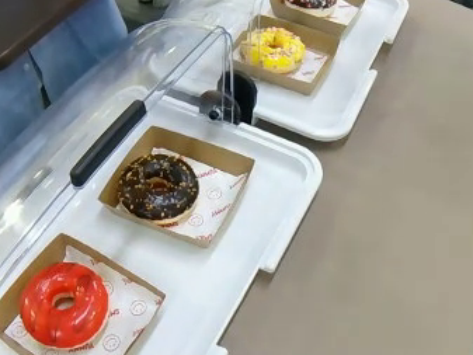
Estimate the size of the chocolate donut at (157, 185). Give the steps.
Physical size ≈ 9.0 cm
Edges: (120, 190), (198, 190)
Size in pixels = 198 - 120 = 78 px
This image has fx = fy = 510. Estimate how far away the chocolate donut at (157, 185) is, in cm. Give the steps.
Depth = focal length * physical size / size in pixels = 510 * 9.0 / 78 = 58.8 cm
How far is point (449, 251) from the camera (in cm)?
59.2
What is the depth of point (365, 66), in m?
0.743
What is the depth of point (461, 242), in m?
0.600
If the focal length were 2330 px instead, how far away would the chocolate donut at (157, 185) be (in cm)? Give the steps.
Depth = focal length * physical size / size in pixels = 2330 * 9.0 / 78 = 268.8 cm
